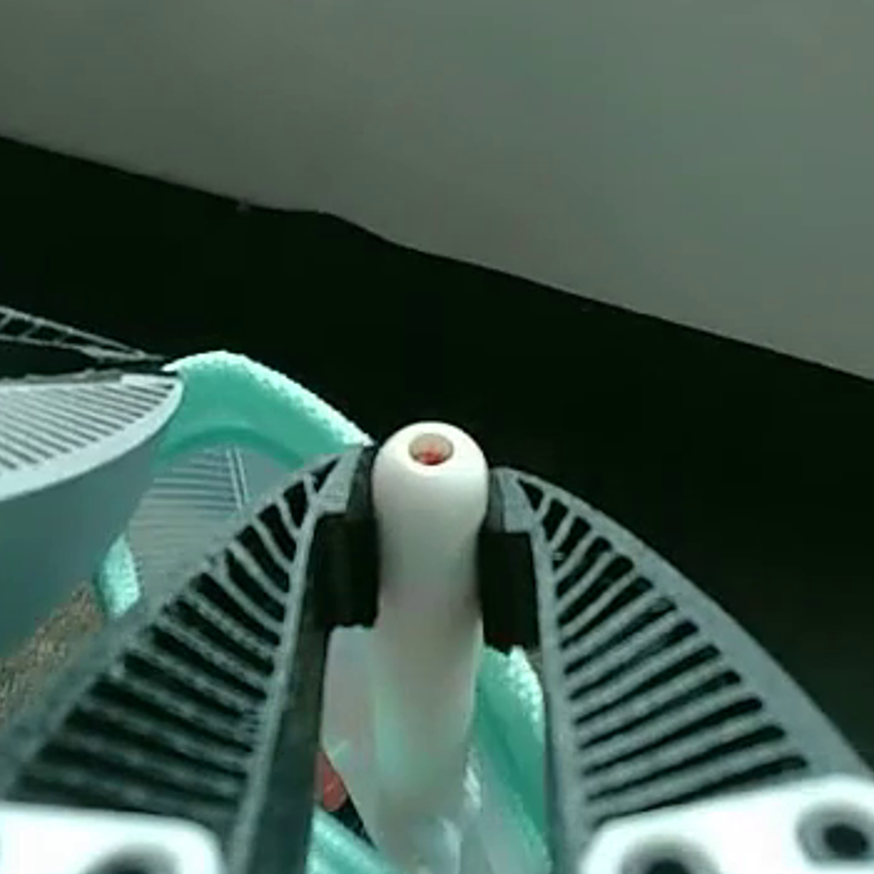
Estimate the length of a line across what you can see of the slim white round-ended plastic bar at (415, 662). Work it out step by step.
Actual size ≈ 1.2 cm
Endpoints: (369, 662), (476, 664)
Size in pixels = sqrt((476 - 369)^2 + (664 - 662)^2) = 107 px
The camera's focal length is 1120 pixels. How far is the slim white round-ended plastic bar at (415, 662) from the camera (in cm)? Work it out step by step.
Depth = focal length * actual size / size in pixels = 1120 * 1.2 / 107 = 12.6 cm
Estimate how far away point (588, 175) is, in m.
0.372
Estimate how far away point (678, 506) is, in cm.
42.2
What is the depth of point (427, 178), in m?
0.394
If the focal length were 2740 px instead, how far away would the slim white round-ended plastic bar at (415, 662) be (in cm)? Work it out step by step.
Depth = focal length * actual size / size in pixels = 2740 * 1.2 / 107 = 30.7 cm
